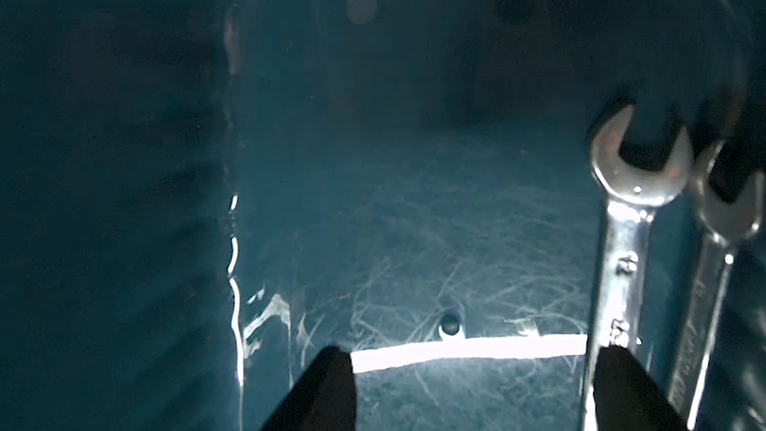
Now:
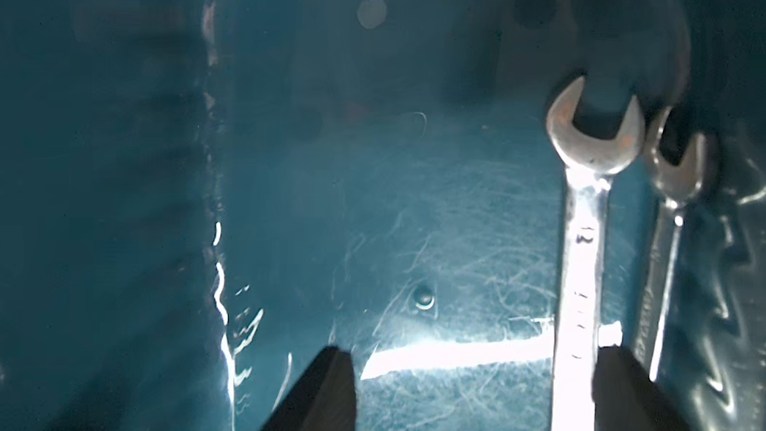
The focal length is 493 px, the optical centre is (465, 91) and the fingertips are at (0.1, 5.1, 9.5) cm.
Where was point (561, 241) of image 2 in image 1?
[598, 272]
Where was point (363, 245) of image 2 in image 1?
[388, 270]
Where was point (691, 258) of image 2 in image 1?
[738, 297]
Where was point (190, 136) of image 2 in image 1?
[207, 152]
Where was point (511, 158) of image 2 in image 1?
[548, 185]
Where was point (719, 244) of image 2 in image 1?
out of view
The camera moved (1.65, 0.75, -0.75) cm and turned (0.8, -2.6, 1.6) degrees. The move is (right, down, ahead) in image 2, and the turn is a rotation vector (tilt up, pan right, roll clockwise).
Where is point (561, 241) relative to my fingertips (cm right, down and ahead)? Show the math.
Match in image 1: (598, 272)
Lens distortion: small
With the camera's turn undone = (598, 272) rotated by (-0.8, 2.6, -1.6) degrees = (628, 278)
Shift in x = 628 - 561 = 67 px
Pixels from centre = 628 - 465 = 163 px
Depth = (focal length * move right - pixels from centre * move ahead) / shift = (493 * 1.65 - 163 * (-0.75)) / 67 = (813.45 - (-122.25)) / 67 = 935.7 / 67 = 14.0 cm
Right of the camera: about 2.7 cm
Down from the camera: about 4.0 cm
From the fingertips = (right, down, depth) - fingertips = (2.7, 4.0, 14.0) - (0.1, 5.1, 9.5) = (2.6, -1.1, 4.5) cm
Would the fingertips close on that exact spot? no
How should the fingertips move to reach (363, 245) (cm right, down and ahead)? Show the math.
Match in image 1: (388, 270)
Lens distortion: small
With the camera's turn undone = (388, 270) rotated by (-0.8, 2.6, -1.6) degrees = (416, 279)
Shift in x = 416 - 363 = 53 px
Pixels from centre = 416 - 465 = -49 px
Depth = (focal length * move right - pixels from centre * move ahead) / shift = (493 * 1.65 - (-49) * (-0.75)) / 53 = (813.45 - 36.75) / 53 = 776.7 / 53 = 14.7 cm
Right of the camera: about -3.0 cm
Down from the camera: about 4.3 cm
From the fingertips = (right, down, depth) - fingertips = (-3.0, 4.3, 14.7) - (0.1, 5.1, 9.5) = (-3.1, -0.8, 5.2) cm
Would the fingertips close on that exact spot? no
